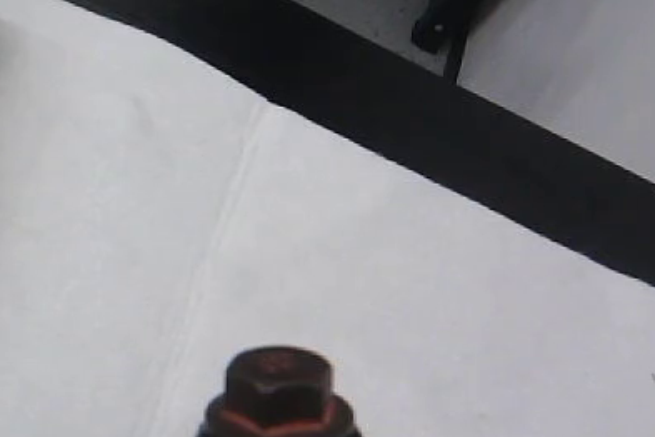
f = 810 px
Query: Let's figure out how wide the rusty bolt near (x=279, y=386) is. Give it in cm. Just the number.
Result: 1.4
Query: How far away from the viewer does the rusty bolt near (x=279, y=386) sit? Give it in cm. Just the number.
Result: 10.8
